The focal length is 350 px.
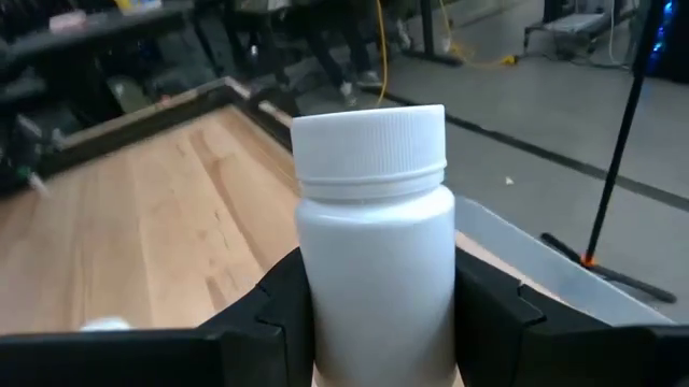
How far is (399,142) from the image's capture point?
7.1cm

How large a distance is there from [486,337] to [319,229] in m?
0.04

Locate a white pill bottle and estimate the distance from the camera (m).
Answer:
(371,215), 0.072 m

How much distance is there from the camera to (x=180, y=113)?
60.0 cm

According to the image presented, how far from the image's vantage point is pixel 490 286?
74 mm

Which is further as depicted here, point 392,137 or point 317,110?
point 317,110

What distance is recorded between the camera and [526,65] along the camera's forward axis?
98.94 inches

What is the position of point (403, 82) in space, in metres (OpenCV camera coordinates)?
(0.406, -0.880, 2.723)

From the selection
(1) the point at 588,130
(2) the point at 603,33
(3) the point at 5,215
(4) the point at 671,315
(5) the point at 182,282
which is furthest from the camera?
(2) the point at 603,33

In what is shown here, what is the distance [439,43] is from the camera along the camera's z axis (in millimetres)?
3121

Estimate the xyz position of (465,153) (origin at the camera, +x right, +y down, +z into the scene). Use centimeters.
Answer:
(58.9, -21.6, 179.7)

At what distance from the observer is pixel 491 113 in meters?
2.06

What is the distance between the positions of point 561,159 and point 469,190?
0.46 metres

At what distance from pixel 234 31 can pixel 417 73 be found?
201.3cm

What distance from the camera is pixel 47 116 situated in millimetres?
901

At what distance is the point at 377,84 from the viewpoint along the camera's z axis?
2.76 metres

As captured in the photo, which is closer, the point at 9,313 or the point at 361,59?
the point at 9,313

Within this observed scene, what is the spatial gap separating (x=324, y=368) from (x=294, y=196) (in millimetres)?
274
